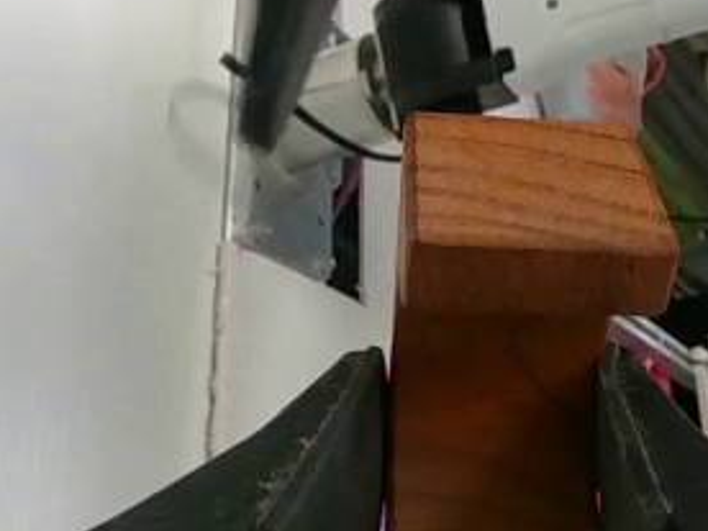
| more remote of the spot at pixel (293, 373) and the spot at pixel (486, 301) | The spot at pixel (293, 373) |
| distance from the spot at pixel (486, 301) to the spot at pixel (398, 134) | 50 centimeters |
| the spot at pixel (352, 488) depth (from camera) | 12 centimeters |
| depth reading for the spot at pixel (11, 11) | 50 centimeters |
